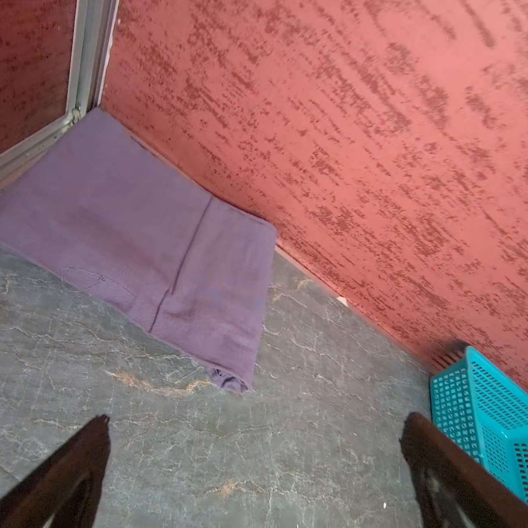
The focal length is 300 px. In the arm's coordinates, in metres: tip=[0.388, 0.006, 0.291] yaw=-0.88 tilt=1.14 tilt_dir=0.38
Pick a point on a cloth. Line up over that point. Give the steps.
Cloth: at (102, 215)
Where the gripper would land: (100, 456)
Error right in the image ≈ -0.065 m
Error up in the image ≈ 0.241 m
Image right, in the arm's axes = (cos(yaw), sin(yaw)) = (cos(-0.88), sin(-0.88)) = (0.637, -0.771)
Image up, in the arm's axes = (-sin(yaw), cos(yaw)) = (0.771, 0.637)
Move = error right × image right + error up × image up = -0.065 × (0.637, -0.771) + 0.241 × (0.771, 0.637) = (0.144, 0.204) m
Goal = tip + move = (0.388, 0.006) + (0.144, 0.204) = (0.532, 0.210) m
Length of the move = √(0.144² + 0.204²) = 0.250 m
Lined up to begin with (within 0.02 m)? 0.250 ≥ 0.02, so no
